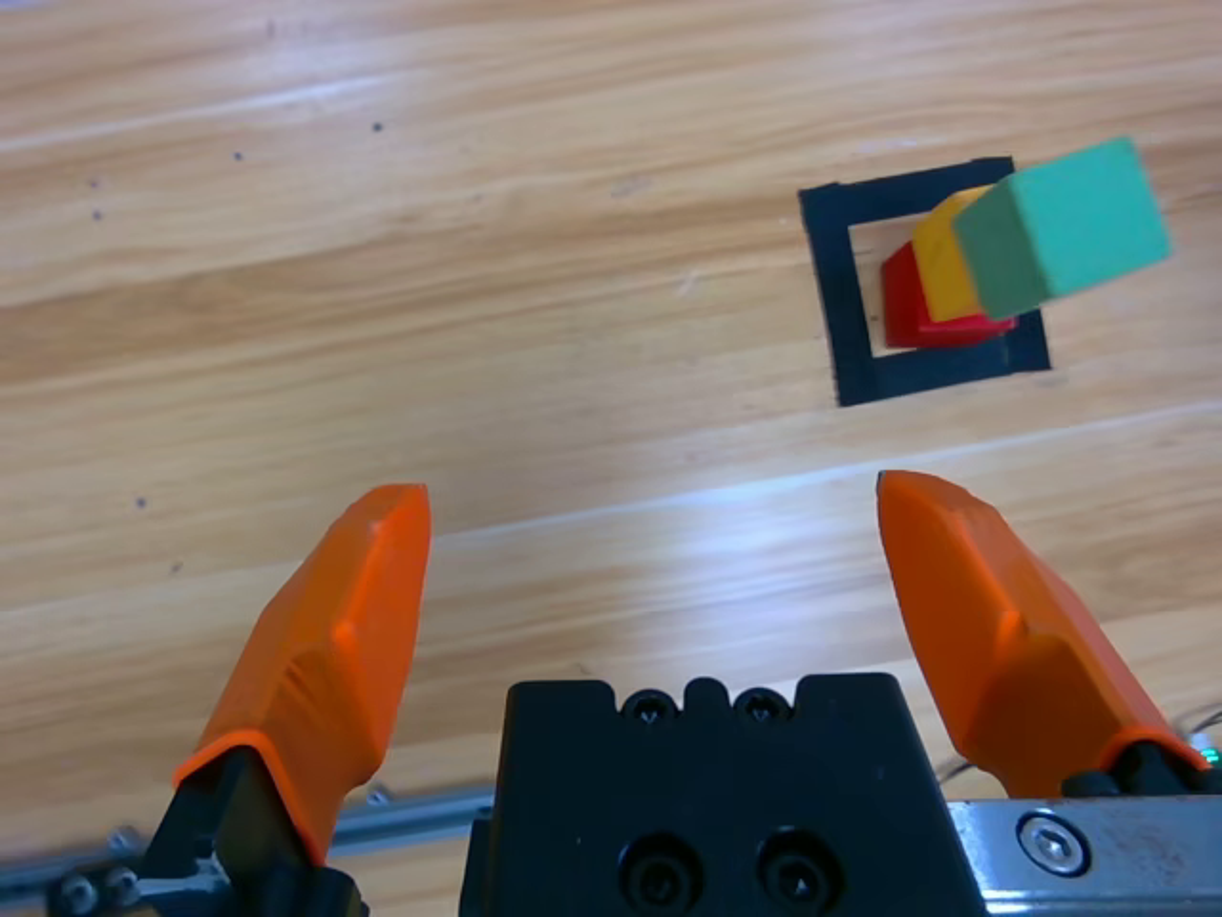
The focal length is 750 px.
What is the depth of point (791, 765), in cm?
7.1
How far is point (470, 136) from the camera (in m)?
0.351
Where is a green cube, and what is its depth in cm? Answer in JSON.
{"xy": [1066, 224], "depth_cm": 23.9}
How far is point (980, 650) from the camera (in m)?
0.098
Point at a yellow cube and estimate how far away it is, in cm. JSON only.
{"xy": [948, 281], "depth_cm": 30.4}
